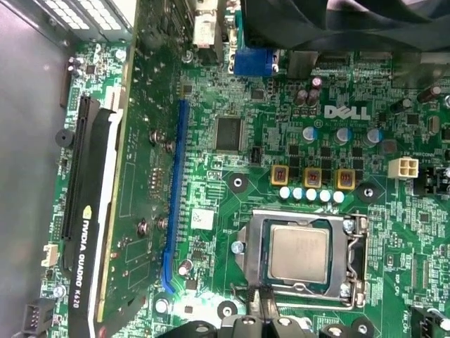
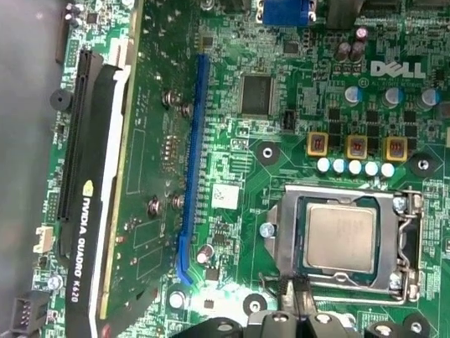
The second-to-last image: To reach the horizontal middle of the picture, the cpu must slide left.
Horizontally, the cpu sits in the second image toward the right.
